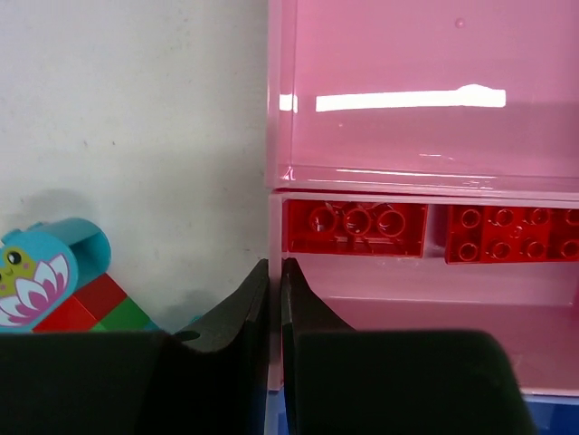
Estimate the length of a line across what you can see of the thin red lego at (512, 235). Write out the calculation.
Actual span ~ 2.5 cm
Edges: (512, 207), (512, 262)
Span in the image = 262 - 207 = 55 px
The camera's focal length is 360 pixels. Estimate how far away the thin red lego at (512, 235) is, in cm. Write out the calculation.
Depth = focal length * actual span / span in the image = 360 * 2.5 / 55 = 16.4 cm
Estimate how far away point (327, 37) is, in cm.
16.4
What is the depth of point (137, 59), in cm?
17.8
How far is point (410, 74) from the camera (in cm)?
16.6
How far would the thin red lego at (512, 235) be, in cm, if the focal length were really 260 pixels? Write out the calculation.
Depth = focal length * actual span / span in the image = 260 * 2.5 / 55 = 11.8 cm
